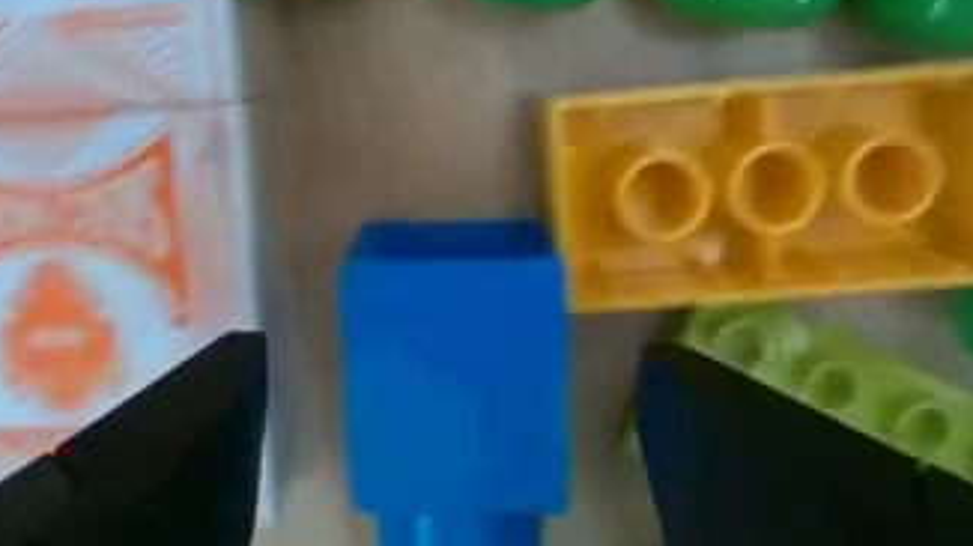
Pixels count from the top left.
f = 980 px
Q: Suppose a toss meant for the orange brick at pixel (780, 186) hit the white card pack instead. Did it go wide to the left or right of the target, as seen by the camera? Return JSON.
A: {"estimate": "left"}
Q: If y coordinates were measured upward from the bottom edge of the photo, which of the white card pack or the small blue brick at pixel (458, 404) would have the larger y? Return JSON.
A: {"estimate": "the white card pack"}
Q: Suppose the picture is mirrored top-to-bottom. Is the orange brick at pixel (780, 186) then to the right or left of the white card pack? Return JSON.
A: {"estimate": "right"}
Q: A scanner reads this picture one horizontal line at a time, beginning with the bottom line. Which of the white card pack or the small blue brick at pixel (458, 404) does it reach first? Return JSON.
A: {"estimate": "the small blue brick"}
